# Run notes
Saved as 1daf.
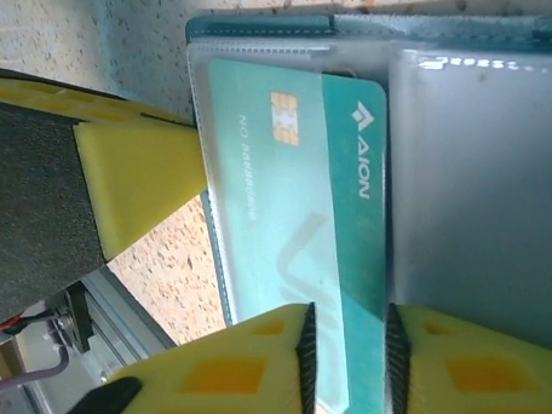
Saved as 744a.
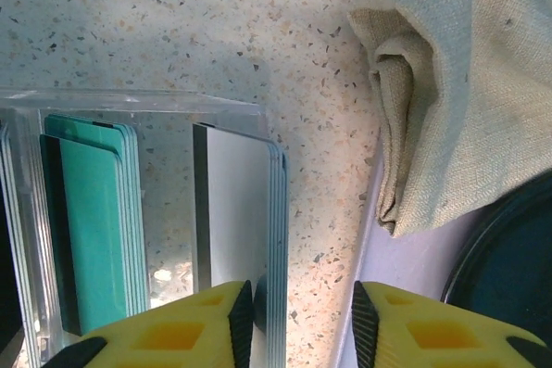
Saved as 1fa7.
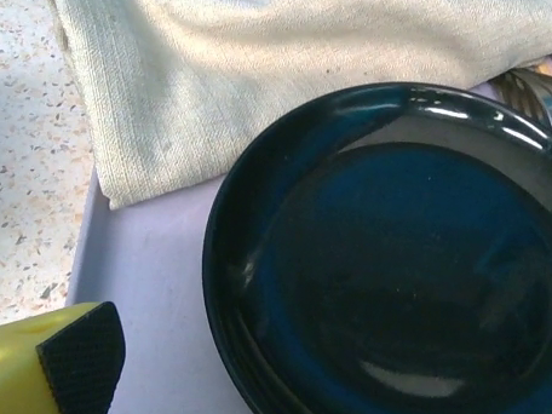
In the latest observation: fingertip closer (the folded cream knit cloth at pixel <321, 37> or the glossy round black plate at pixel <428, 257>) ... the glossy round black plate
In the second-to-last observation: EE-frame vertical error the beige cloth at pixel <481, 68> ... up: 0.042m
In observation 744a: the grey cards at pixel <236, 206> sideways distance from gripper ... left: 0.018m
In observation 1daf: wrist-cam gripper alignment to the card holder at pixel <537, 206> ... right: 0.027m; up: 0.035m
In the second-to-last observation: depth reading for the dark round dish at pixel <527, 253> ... 0.181m
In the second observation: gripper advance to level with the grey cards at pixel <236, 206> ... 0.015m
